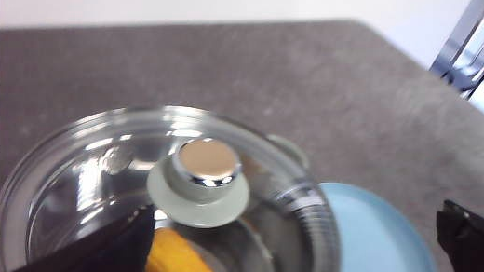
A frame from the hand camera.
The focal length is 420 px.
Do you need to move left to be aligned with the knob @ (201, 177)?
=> yes
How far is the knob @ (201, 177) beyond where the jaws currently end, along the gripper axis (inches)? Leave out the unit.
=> 5.3
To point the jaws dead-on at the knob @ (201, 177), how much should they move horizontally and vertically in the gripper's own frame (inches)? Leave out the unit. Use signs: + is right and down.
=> [-2.5, 2.1]
